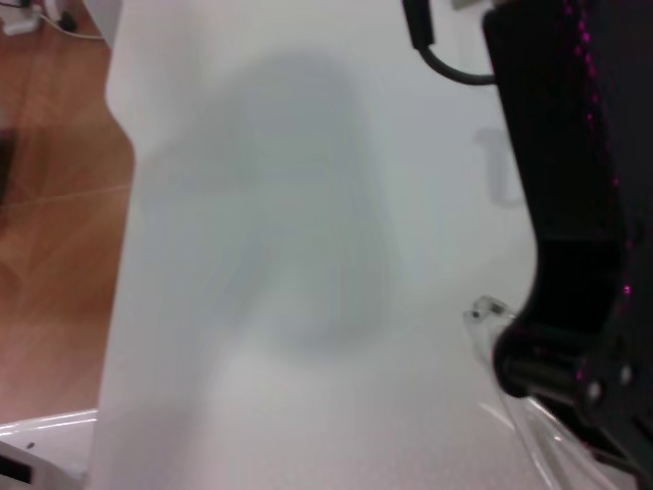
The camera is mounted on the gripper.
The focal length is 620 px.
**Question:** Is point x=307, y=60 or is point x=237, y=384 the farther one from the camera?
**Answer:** Point x=307, y=60

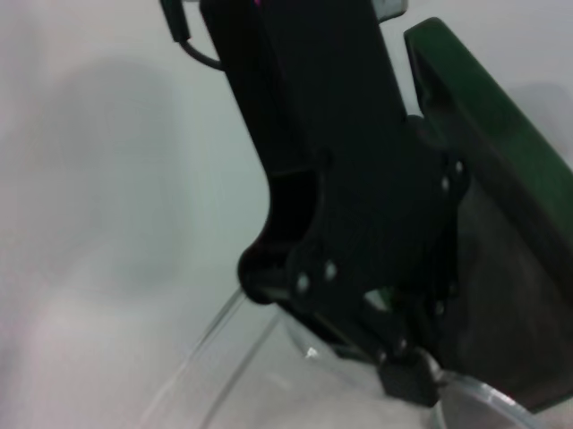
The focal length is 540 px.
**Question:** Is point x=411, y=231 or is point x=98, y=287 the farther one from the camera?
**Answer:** Point x=98, y=287

